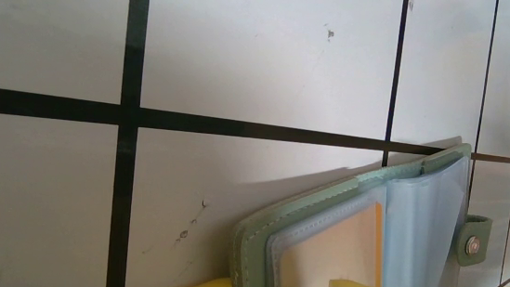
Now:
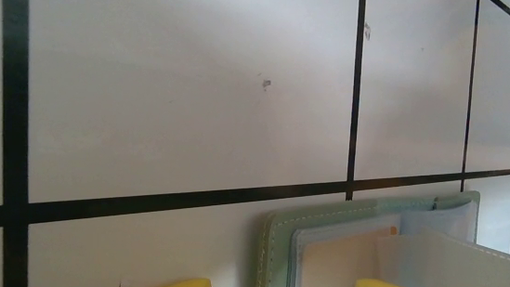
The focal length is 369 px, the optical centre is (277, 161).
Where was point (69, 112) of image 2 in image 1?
[177, 28]
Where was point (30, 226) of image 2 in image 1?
[139, 129]
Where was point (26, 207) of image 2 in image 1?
[137, 110]
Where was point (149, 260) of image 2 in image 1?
[227, 182]
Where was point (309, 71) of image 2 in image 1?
[364, 29]
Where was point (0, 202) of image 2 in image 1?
[118, 102]
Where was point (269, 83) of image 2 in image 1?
[333, 34]
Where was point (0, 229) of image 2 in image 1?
[116, 128]
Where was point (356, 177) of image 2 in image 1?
[392, 138]
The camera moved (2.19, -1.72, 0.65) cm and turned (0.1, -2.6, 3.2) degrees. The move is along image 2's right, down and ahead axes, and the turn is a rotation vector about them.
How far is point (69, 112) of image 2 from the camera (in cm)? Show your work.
Match in image 1: (177, 28)
Lens distortion: small
Without the rotation = (177, 28) rotated by (-0.1, 2.6, -3.2) degrees = (188, 36)
Shift in x = 188 − 69 = 119 px
Pixels from centre = 188 − 277 = -89 px
Depth = (focal length × move right − pixels from centre × move ahead) / shift = (369 × 2.19 − (-89) × 0.65) / 119 = (808.11 − (-57.85)) / 119 = 865.96 / 119 = 7.3 cm
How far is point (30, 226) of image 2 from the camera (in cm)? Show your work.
Match in image 1: (139, 129)
Lens distortion: small
Without the rotation = (139, 129) rotated by (-0.1, 2.6, -3.2) degrees = (156, 137)
Shift in x = 156 − 30 = 126 px
Pixels from centre = 156 − 277 = -121 px
Depth = (focal length × move right − pixels from centre × move ahead) / shift = (369 × 2.19 − (-121) × 0.65) / 126 = (808.11 − (-78.65)) / 126 = 886.76 / 126 = 7.0 cm
